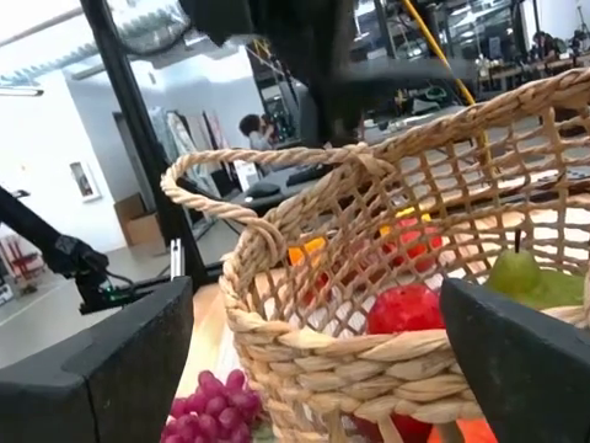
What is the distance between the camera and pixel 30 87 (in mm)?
4976

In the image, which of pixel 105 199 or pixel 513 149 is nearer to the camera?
pixel 513 149

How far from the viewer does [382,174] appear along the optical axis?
1.092 ft

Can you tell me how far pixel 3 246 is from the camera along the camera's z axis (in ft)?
15.047

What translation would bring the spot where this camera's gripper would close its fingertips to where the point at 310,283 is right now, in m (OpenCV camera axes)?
(0.004, 0.032, 0.225)

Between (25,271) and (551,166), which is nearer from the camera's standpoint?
(551,166)

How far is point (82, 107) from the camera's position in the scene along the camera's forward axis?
5.198m

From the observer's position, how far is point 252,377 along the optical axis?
0.619ft

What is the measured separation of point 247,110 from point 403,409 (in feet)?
17.321

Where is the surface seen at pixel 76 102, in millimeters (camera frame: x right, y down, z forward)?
(-2841, -1542, 5165)

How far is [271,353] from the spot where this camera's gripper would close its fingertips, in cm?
6.7

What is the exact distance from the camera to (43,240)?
0.794 meters

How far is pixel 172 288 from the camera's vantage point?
97mm

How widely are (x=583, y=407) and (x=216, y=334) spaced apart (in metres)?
0.561

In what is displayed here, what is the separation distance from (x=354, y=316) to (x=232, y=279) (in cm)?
17.9

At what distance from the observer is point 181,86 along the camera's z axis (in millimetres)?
5159

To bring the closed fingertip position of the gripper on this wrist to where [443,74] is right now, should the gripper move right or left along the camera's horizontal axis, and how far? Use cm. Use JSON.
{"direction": "right", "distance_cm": 8.5}

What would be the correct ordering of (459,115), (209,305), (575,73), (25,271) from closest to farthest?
(575,73)
(459,115)
(209,305)
(25,271)

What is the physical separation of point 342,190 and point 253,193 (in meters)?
0.994

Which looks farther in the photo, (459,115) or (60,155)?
(60,155)

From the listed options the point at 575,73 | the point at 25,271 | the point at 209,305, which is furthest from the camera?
the point at 25,271

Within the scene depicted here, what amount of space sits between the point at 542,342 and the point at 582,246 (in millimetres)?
308

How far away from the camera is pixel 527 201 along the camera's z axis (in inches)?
12.85

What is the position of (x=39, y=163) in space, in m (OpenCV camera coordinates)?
(-3.303, -0.754, 5.119)

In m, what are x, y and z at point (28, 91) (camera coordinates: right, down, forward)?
(-3.351, -1.631, 4.972)

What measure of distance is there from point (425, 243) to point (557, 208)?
0.106 m

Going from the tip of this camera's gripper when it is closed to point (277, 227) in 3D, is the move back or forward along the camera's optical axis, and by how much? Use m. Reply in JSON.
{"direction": "forward", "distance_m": 0.185}
